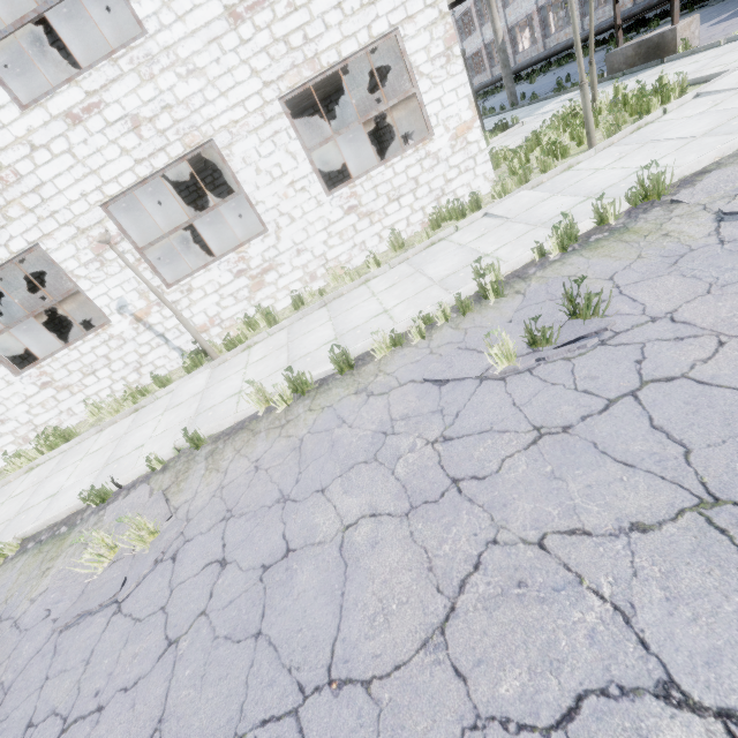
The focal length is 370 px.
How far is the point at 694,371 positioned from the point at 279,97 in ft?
28.8

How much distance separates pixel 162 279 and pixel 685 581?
33.6ft

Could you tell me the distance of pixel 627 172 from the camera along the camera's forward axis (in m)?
6.43

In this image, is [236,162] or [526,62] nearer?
[236,162]

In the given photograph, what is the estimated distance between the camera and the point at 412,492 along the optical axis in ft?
10.5

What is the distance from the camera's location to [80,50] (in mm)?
13500

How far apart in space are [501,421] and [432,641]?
181 centimetres

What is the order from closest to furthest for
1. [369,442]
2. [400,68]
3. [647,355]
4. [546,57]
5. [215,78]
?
[647,355] → [369,442] → [215,78] → [400,68] → [546,57]

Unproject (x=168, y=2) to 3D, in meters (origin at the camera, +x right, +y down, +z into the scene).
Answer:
(-3.71, -6.79, 6.85)

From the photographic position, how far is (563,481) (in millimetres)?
2656

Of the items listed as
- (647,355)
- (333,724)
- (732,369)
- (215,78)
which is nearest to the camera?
(333,724)

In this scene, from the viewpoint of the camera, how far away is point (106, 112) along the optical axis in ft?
24.2

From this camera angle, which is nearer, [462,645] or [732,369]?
[462,645]

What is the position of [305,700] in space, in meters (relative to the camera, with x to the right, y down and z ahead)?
(-0.40, 2.08, 2.31)

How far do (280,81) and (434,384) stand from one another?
7512 mm

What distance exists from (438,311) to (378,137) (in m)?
14.2

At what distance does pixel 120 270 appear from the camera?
8664 mm

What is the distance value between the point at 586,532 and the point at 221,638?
9.30 feet

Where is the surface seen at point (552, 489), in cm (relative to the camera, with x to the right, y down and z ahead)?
(132, 86, 264)

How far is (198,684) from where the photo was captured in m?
2.71

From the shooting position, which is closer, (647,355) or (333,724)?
(333,724)

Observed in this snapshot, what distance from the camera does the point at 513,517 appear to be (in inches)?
103

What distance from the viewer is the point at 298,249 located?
921 cm
